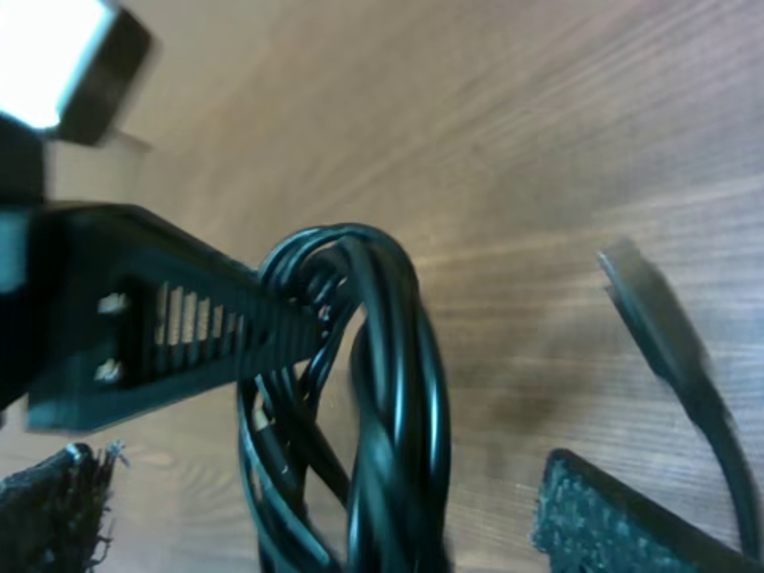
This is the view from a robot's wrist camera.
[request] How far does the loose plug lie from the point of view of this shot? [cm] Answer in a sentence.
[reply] The loose plug is at a depth of 22.4cm.
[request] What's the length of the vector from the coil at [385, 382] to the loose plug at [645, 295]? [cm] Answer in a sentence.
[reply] From the coil to the loose plug it is 17.7cm.
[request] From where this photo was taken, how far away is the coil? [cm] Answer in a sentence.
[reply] Judging by eye, the coil is 10.2cm from the camera.
